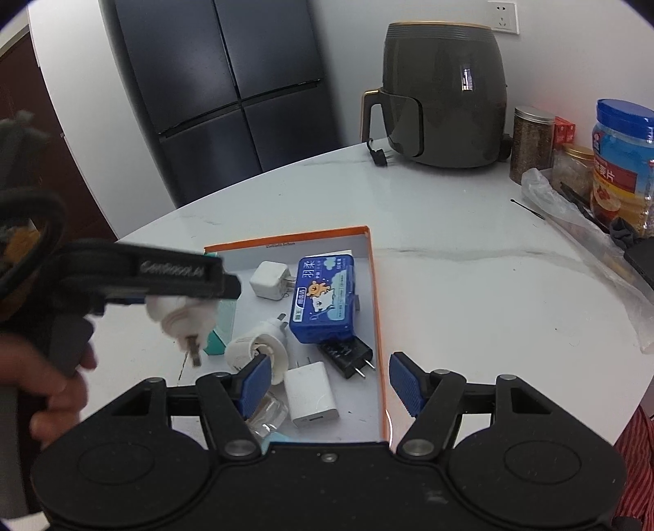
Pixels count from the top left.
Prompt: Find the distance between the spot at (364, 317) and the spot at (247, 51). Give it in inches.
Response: Around 51.2 inches, point to point.

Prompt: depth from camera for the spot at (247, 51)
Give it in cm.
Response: It's roughly 99.6 centimetres from the lens.

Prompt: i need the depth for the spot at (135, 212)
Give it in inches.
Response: The depth is 47.3 inches.

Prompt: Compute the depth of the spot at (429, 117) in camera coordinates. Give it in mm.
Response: Somewhere near 455 millimetres.

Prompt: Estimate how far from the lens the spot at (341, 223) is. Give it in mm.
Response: Maybe 468 millimetres.

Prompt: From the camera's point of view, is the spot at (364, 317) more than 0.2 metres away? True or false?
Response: True

